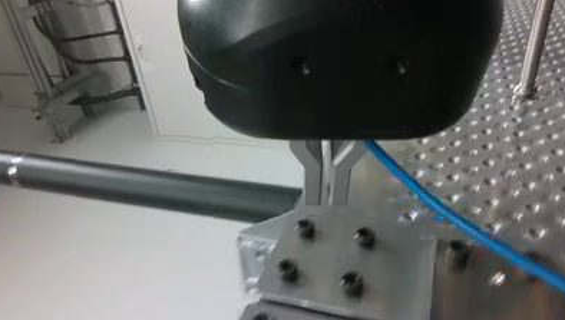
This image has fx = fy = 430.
Is the upright post seen at column 534, row 36 more than 15 cm from where the picture was taken? (yes/no) Yes.
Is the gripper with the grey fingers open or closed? The gripper looks closed, with its grey fingers together.
Is point column 111, row 174 or point column 126, row 132 the nearer one? Point column 111, row 174.
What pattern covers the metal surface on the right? rows of small holes
depth from camera for point column 95, row 35 183.5 cm.
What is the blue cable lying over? the metal table
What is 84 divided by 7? 12
